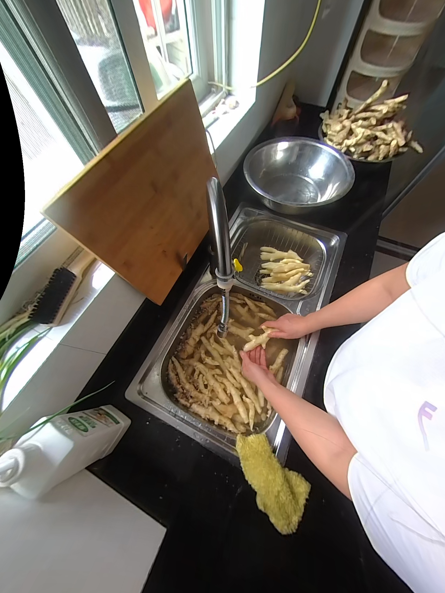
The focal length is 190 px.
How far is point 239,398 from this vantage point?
0.537 metres

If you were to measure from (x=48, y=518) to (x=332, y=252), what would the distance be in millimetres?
887

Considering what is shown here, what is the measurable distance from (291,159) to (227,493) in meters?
1.103

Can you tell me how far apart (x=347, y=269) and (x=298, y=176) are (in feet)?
1.546

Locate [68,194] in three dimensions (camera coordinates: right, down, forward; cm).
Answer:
(-23.4, -15.5, 29.1)

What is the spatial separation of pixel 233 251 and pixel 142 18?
1619 millimetres

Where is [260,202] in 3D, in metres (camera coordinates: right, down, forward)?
(0.146, -0.365, 0.746)

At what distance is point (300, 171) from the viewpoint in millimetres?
828

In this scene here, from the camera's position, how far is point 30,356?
0.325 metres

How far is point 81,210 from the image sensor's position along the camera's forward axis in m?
0.308

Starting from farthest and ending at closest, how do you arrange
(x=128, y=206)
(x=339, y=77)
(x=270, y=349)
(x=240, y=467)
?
(x=339, y=77) > (x=270, y=349) > (x=240, y=467) > (x=128, y=206)

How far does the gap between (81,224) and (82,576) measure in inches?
17.87

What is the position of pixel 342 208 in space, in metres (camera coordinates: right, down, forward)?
(0.582, -0.428, 0.934)

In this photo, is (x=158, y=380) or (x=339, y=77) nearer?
(x=158, y=380)

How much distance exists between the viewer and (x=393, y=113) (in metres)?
0.708

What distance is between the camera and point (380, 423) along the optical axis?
229 mm

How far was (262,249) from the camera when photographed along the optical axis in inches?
31.02

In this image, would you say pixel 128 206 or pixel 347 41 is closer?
pixel 128 206

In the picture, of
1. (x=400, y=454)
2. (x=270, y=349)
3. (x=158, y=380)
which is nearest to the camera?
(x=400, y=454)

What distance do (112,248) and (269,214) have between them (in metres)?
0.592

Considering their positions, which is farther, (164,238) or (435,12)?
(435,12)

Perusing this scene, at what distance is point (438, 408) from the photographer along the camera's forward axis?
0.607 ft

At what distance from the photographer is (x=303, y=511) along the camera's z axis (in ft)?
1.270
